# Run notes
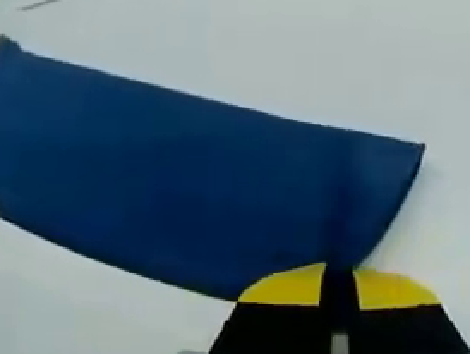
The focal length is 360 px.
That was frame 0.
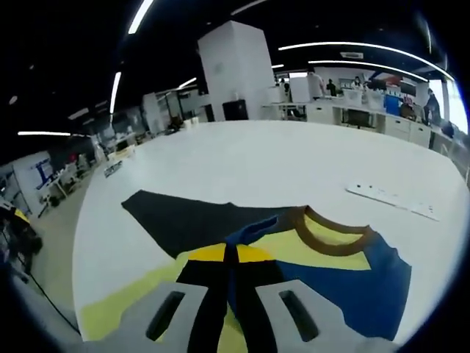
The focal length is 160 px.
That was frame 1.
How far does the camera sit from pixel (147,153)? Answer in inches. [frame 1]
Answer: I'd estimate 35.3 inches.
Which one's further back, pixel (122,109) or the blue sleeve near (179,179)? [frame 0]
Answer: Pixel (122,109) is deeper.
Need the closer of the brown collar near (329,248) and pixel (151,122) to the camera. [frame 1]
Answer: The brown collar near (329,248) is in front.
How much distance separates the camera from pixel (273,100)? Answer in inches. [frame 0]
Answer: 7.3 inches or so.
